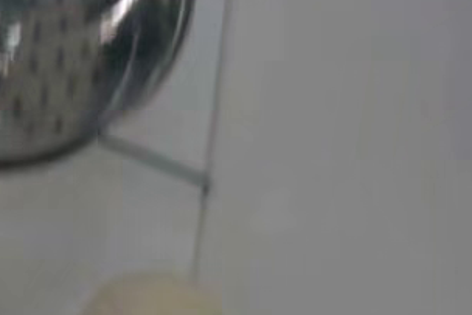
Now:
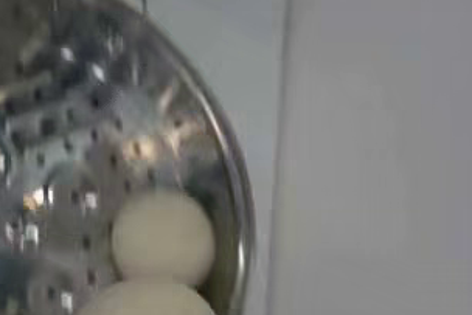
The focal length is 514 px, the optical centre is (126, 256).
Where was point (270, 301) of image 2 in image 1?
[212, 151]
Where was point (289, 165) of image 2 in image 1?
[236, 26]
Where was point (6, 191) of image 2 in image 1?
out of view
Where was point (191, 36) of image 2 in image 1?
out of view
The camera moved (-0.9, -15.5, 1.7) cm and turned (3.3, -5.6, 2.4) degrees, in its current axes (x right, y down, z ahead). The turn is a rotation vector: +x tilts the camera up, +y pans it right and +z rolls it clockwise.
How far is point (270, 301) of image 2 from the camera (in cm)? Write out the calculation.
Same point in image 1: (212, 151)
Lens distortion: small
Without the rotation = (212, 151) rotated by (-3.3, 5.6, -2.4) degrees = (260, 175)
Parallax in y = 175 − 301 = -126 px
Pixels from centre = 175 − 256 = -81 px
Depth = (focal length × move down − pixels from centre × move ahead) / parallax = (514 × (-15.5) − (-81) × 1.7) / (-126) = (-7967 − (-137.7)) / (-126) = -7829.3 / (-126) = 62.1 cm
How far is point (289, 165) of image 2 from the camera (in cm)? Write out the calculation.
Same point in image 1: (236, 26)
Lens distortion: small
Without the rotation = (236, 26) rotated by (-3.3, 5.6, -2.4) degrees = (277, 50)
Parallax in y = 50 − 165 = -115 px
Pixels from centre = 50 − 256 = -206 px
Depth = (focal length × move down − pixels from centre × move ahead) / parallax = (514 × (-15.5) − (-206) × 1.7) / (-115) = (-7967 − (-350.2)) / (-115) = -7616.8 / (-115) = 66.2 cm
